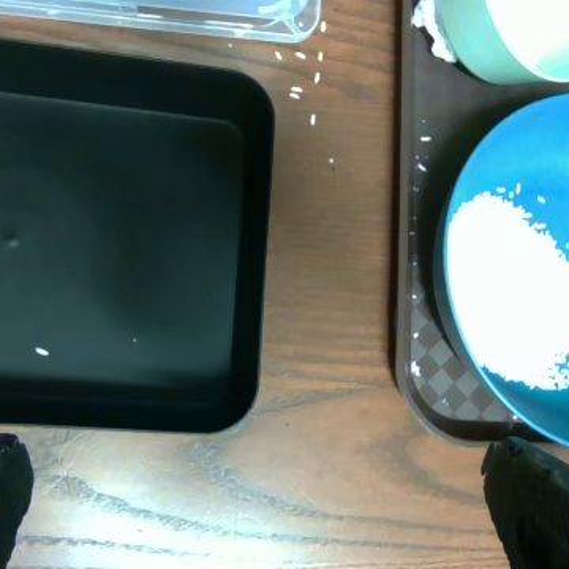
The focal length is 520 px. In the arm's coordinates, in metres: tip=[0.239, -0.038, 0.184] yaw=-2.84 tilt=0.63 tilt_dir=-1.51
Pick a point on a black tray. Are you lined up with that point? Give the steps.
Black tray: at (7, 252)
Spot straight below the gripper: (195, 400)
Error right in the image ≈ -0.102 m
Error up in the image ≈ 0.078 m
Image right, in the arm's axes = (cos(yaw), sin(yaw)) = (cos(-2.84), sin(-2.84)) = (-0.955, -0.297)
Image up, in the arm's axes = (-sin(yaw), cos(yaw)) = (0.297, -0.955)
Move = error right × image right + error up × image up = -0.102 × (-0.955, -0.297) + 0.078 × (0.297, -0.955) = (0.121, -0.044) m
Goal = tip + move = (0.239, -0.038) + (0.121, -0.044) = (0.360, -0.082) m
Length of the move = √(0.121² + (-0.044)²) = 0.129 m
Lined up (within 0.02 m)? 0.129 ≥ 0.02, so no
